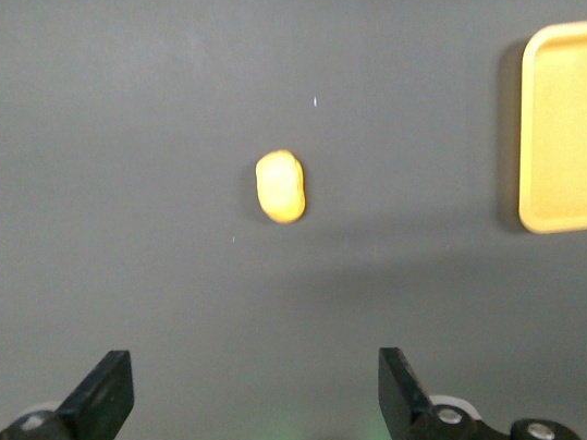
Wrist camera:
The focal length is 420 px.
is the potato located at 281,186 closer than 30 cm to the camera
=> No.
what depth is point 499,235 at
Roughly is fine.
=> 61 cm.
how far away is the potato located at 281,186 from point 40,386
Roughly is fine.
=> 49 cm.
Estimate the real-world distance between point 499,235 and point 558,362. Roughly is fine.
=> 23 cm.
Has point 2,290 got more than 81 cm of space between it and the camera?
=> No.
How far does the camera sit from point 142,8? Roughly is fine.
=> 52 cm.
